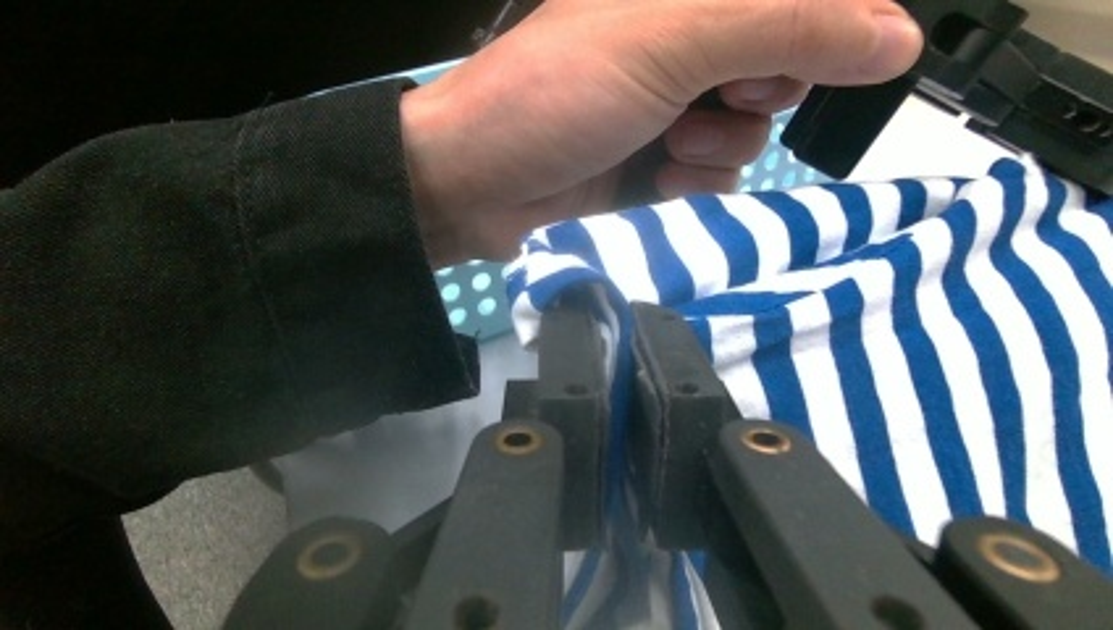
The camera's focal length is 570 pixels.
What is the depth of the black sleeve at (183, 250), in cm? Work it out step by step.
Actual span ~ 10.1 cm
Endpoints: (151, 128), (240, 462)
Span in the image = sqrt((240 - 151)**2 + (462 - 128)**2) = 346 px
Distance from the camera = focal length * actual span / span in the image = 570 * 10.1 / 346 = 16.6 cm
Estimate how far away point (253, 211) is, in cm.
14.7
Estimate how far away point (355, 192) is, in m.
0.149
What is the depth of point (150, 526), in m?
1.050
